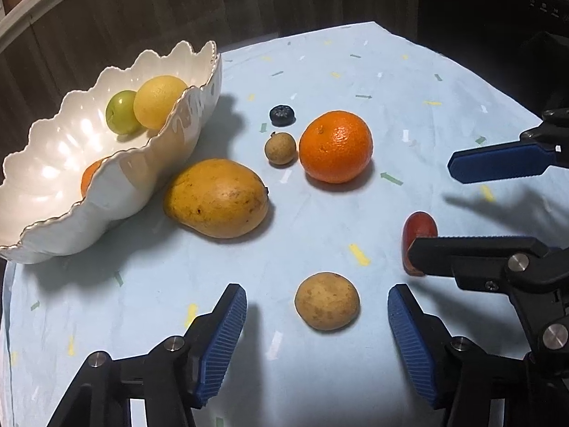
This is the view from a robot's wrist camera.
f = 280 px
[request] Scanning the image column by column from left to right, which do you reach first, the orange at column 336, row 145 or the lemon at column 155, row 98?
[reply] the lemon
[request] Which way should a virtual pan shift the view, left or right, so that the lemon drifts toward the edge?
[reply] right
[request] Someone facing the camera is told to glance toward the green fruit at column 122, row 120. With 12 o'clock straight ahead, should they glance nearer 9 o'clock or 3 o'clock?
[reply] 3 o'clock
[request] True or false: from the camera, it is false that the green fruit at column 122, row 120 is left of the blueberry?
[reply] false
